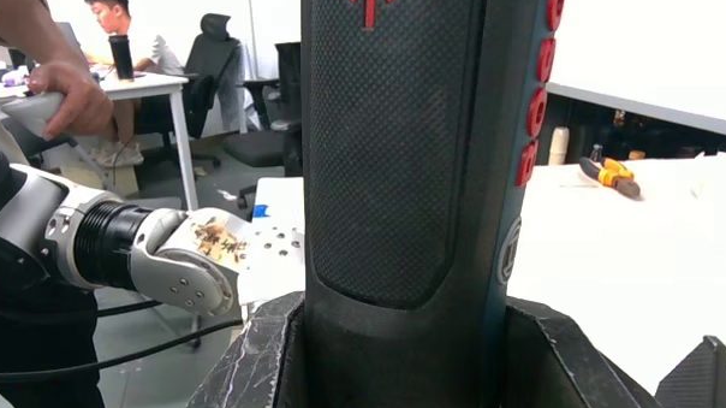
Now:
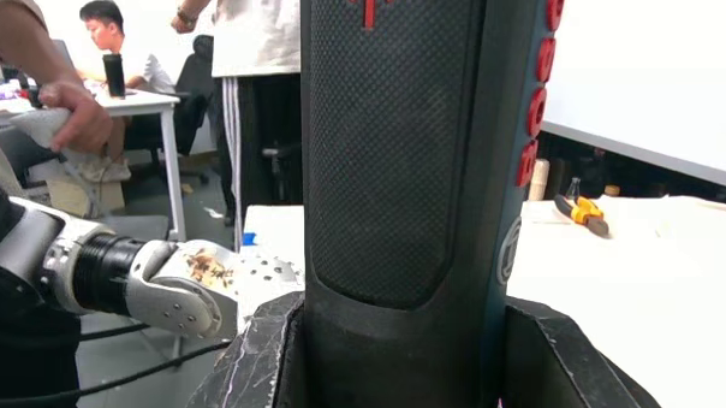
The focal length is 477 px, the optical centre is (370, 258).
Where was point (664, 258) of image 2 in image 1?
[700, 218]
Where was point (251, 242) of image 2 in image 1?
[263, 214]
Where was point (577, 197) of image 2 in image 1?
[603, 160]
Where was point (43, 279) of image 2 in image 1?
[45, 251]
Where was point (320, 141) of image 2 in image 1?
on the gripper
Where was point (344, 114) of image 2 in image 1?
on the gripper
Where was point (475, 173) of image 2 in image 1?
on the gripper
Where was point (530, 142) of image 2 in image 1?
on the gripper
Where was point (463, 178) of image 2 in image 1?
on the gripper
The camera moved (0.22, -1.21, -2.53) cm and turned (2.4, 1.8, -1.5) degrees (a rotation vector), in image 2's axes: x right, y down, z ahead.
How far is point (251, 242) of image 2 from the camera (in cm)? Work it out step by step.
Same point in image 1: (263, 214)
Lens distortion: small
With the camera's turn undone = (263, 214) rotated by (-2.4, -1.8, 1.5) degrees = (248, 231)
Parallax in y = 231 - 242 = -11 px
Pixels from centre = 231 - 258 = -27 px
Depth = (focal length * move down - pixels from centre * move ahead) / parallax = (477 * (-1.21) - (-27) * (-2.53)) / (-11) = (-577.17 - 68.31) / (-11) = -645.48 / (-11) = 58.7 cm
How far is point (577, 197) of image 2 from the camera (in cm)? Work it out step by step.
Same point in image 1: (603, 160)
Lens distortion: small
With the camera's turn undone = (603, 160) rotated by (-2.4, -1.8, 1.5) degrees = (585, 188)
Parallax in y = 188 - 197 = -9 px, too small to triangulate
Estimated depth ~ 75.2 cm
